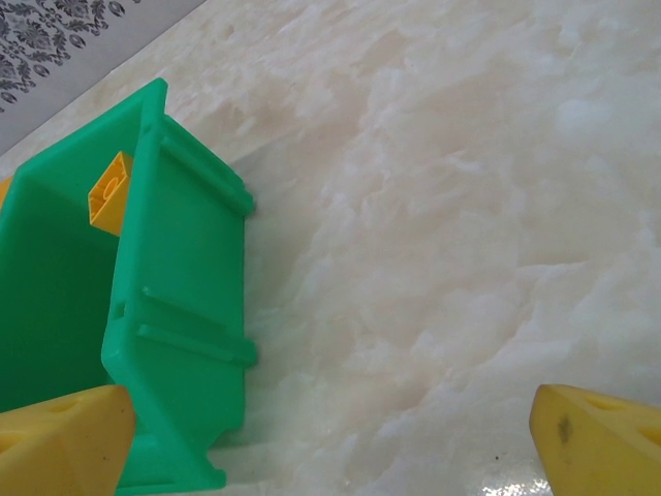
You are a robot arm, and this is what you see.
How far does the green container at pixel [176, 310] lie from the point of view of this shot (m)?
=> Around 0.159m.
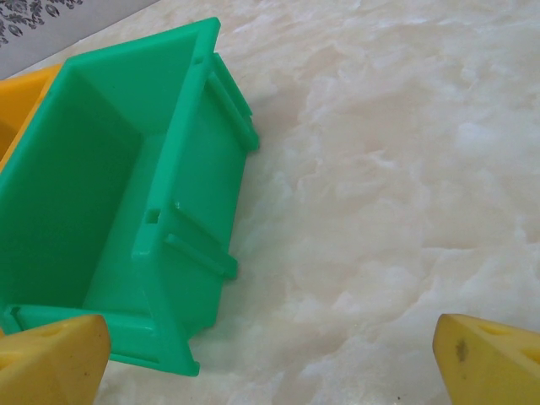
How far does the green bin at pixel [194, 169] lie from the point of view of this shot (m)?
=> Around 0.163m.
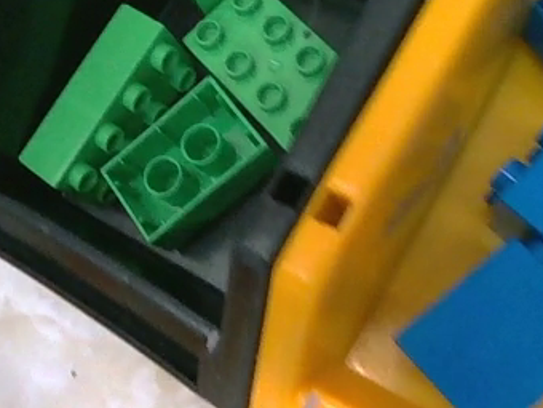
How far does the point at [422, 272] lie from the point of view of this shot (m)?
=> Around 0.193m.
